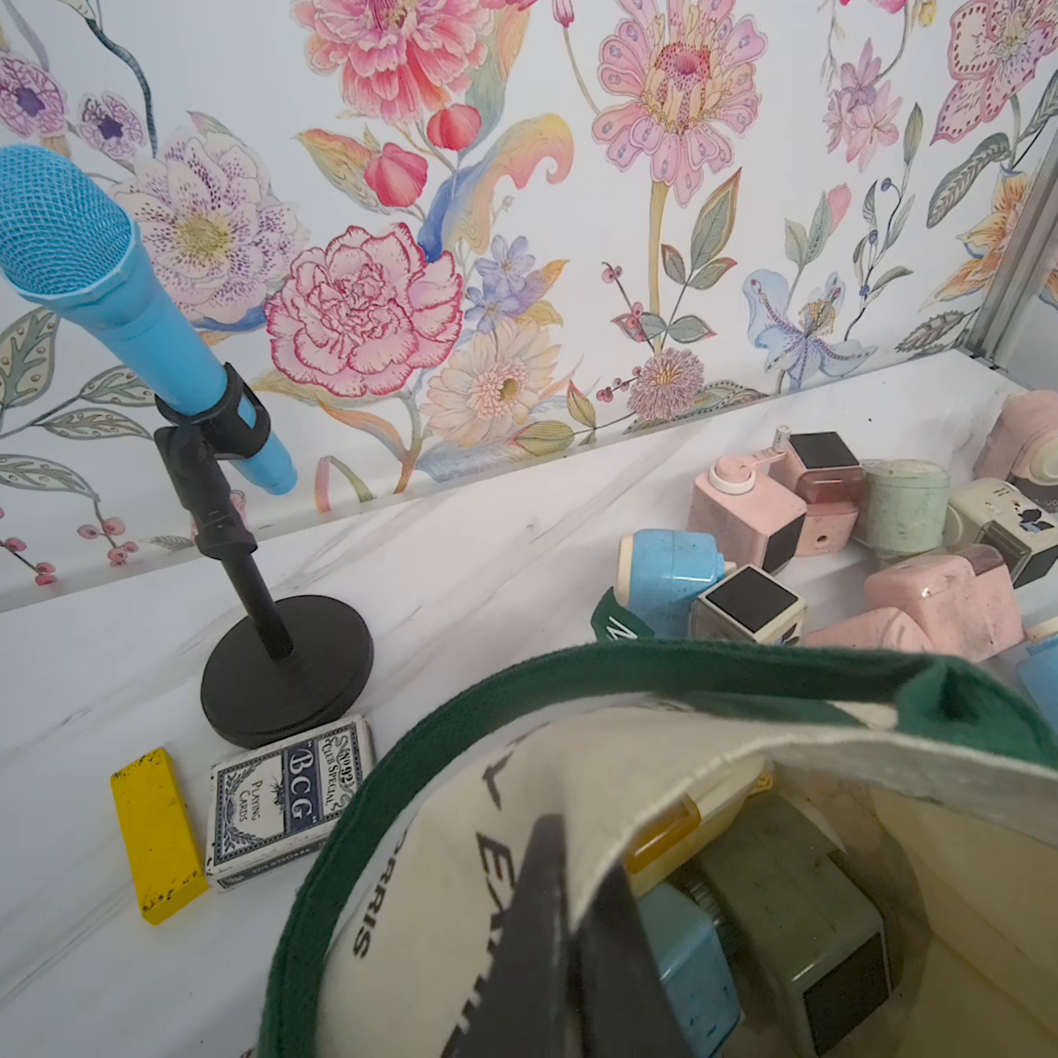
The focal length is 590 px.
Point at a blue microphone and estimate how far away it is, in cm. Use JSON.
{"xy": [56, 240], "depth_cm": 21.2}
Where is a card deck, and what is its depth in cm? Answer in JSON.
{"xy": [286, 795], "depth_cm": 34.0}
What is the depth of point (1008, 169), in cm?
63.9
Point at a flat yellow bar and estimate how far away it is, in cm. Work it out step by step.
Position in the image: (153, 835)
Opposite edges: (140, 758), (177, 911)
Size in pixels = √((177 - 140)² + (911 - 758)²) = 157 px
Physical size ≈ 9.0 cm
Depth = focal length × physical size / size in pixels = 590 × 9.0 / 157 = 33.8 cm
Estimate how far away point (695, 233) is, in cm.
54.2
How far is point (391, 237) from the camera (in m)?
0.447
